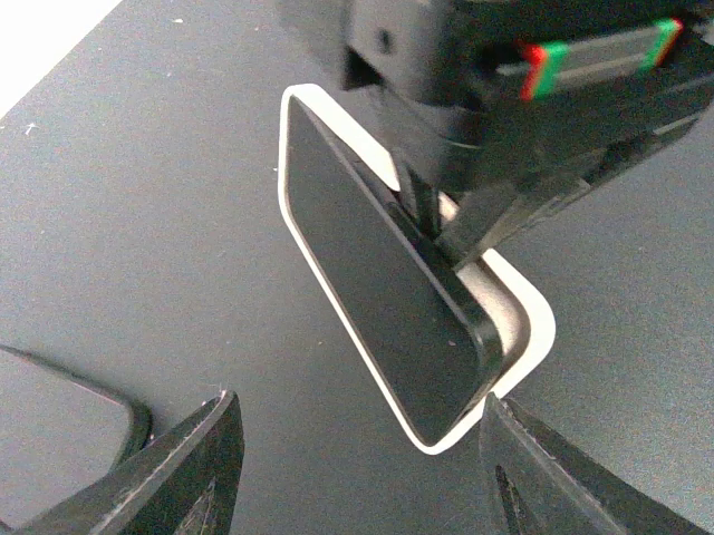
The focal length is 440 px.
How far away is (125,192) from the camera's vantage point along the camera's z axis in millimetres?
314

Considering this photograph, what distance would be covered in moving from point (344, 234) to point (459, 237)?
0.221 feet

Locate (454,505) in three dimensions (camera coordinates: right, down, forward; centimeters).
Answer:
(3.4, 8.3, 15.4)

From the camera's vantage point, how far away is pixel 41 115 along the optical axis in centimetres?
42.4

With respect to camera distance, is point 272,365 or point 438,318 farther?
point 272,365

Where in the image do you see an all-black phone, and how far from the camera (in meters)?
(379, 280), 0.157 meters

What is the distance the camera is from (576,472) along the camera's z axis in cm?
6.1

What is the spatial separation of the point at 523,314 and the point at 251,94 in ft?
0.851

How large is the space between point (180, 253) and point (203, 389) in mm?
90

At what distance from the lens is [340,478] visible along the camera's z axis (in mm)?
172

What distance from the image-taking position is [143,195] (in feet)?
0.997

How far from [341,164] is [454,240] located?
0.193 feet

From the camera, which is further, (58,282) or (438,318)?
(58,282)

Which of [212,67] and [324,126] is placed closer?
[324,126]

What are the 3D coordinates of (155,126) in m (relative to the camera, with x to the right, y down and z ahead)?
(-0.158, -0.112, 0.338)

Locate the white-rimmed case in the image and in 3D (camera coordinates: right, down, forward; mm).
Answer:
(523, 323), at (49, 16, 129)

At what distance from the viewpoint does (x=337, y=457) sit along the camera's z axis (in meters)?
0.176

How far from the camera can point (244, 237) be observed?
249 millimetres

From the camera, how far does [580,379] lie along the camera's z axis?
0.512 ft
